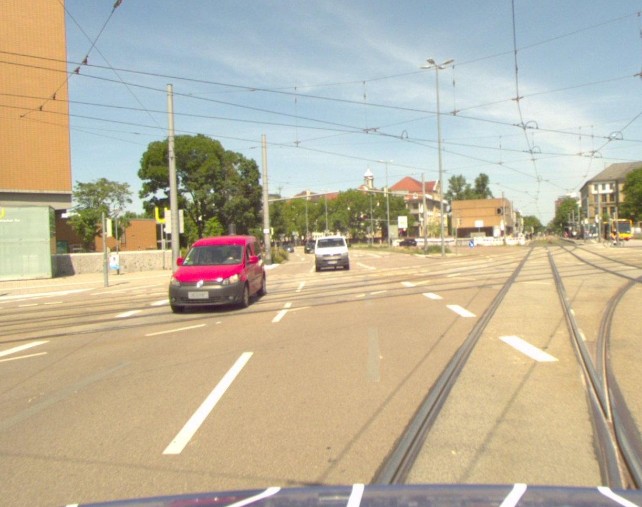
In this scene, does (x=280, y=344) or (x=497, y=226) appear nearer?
(x=280, y=344)

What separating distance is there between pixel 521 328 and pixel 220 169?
234ft

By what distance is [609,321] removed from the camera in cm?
819

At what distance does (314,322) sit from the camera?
963 cm

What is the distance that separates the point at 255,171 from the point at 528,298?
2779 inches

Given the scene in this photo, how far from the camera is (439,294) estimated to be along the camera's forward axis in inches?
514

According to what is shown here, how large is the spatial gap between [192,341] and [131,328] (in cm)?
272

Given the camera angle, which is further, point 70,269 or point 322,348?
point 70,269

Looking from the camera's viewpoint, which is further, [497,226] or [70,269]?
[497,226]

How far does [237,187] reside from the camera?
7559 cm

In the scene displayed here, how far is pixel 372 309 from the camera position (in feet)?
37.6

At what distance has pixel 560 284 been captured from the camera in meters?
13.7

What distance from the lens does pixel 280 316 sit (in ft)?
36.4

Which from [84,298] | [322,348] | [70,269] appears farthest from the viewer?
[70,269]

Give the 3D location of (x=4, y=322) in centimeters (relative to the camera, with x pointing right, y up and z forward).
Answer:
(-748, -165, 1221)

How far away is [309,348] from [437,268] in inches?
672

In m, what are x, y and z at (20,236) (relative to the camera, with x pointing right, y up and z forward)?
(-16.37, 0.95, 28.01)

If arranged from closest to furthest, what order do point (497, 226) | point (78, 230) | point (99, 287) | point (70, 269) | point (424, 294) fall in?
point (424, 294), point (99, 287), point (70, 269), point (78, 230), point (497, 226)

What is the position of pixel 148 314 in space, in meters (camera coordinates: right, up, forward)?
(-4.16, -1.51, 12.28)

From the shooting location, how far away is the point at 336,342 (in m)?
7.62

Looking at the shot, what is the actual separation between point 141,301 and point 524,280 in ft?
40.4

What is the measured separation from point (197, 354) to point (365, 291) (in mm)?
8773

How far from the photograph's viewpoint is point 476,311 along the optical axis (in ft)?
32.7
